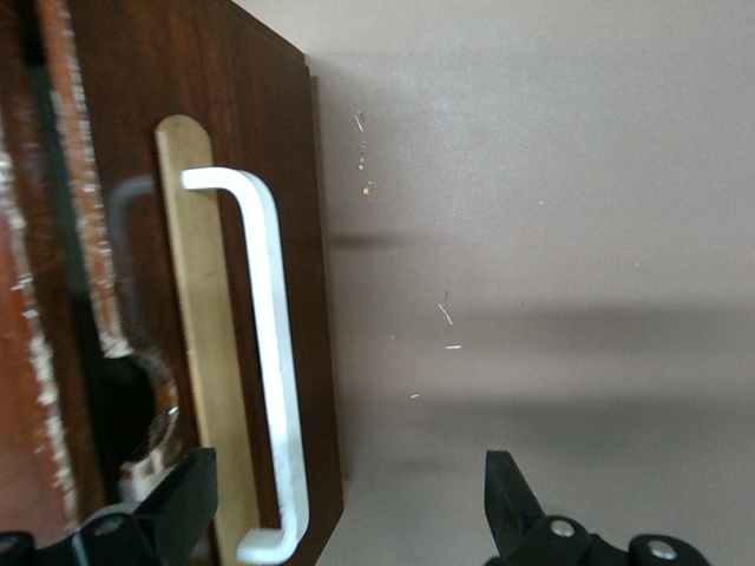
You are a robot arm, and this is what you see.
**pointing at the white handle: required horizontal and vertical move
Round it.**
It needs 0.04 meters left and 0.05 meters down.

